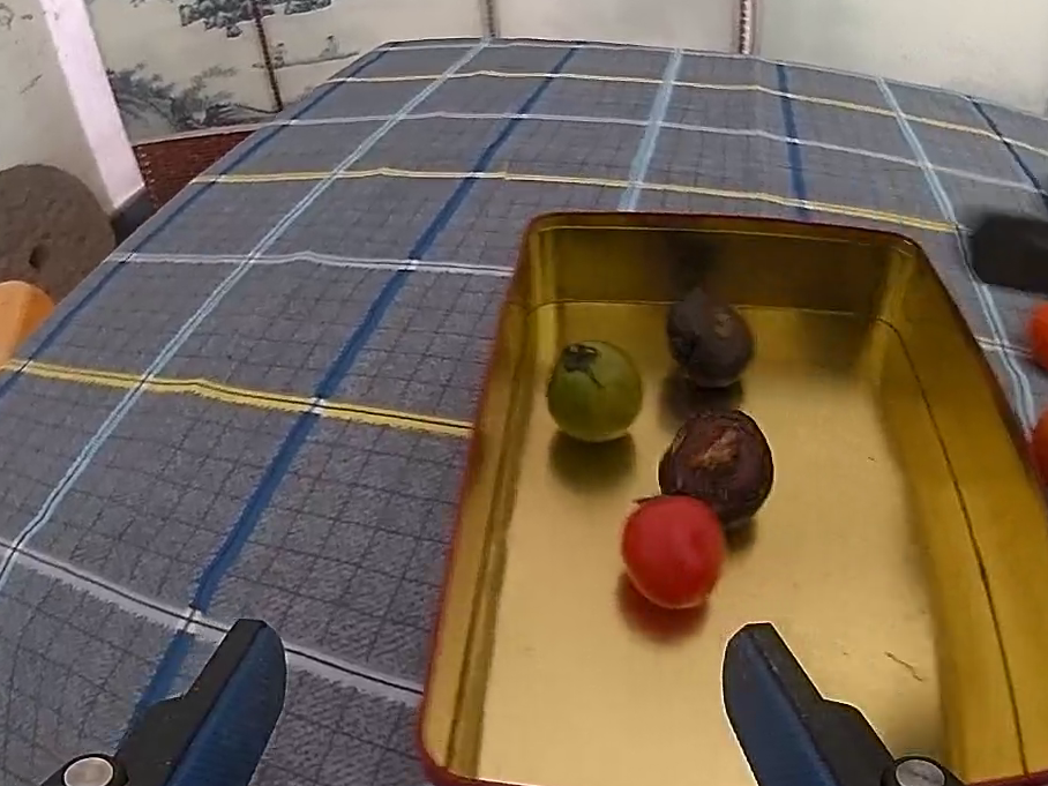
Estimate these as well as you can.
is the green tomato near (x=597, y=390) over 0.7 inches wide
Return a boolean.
true
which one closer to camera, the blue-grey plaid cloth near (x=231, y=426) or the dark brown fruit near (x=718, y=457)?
the dark brown fruit
